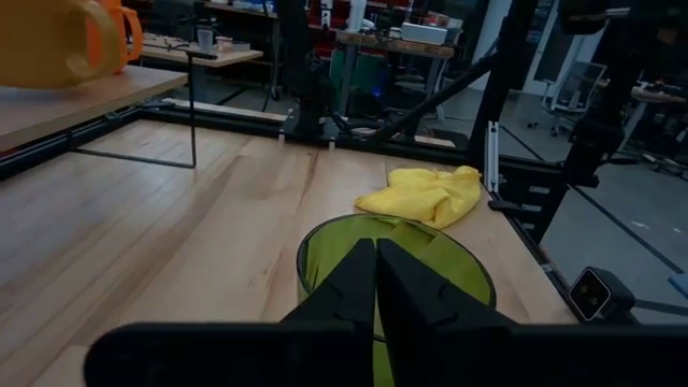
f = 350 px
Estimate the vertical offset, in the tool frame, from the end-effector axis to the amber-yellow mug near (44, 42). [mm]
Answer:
up by 79
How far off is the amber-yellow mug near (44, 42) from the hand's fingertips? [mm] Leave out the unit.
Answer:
366
